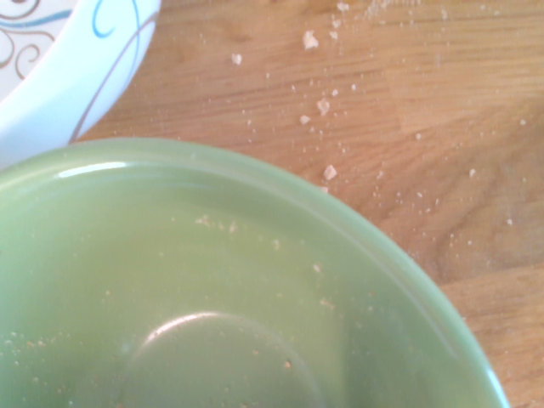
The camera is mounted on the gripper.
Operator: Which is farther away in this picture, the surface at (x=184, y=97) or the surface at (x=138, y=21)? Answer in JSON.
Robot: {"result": "surface at (x=184, y=97)"}
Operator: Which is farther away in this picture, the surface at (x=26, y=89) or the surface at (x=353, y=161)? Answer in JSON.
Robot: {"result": "surface at (x=353, y=161)"}
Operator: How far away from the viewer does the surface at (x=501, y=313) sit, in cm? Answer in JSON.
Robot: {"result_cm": 15.3}
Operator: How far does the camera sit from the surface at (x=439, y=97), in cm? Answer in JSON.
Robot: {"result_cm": 16.2}
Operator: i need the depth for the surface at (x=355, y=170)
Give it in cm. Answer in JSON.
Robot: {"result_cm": 16.5}
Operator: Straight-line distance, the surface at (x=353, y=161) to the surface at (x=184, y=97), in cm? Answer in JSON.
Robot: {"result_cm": 6.2}
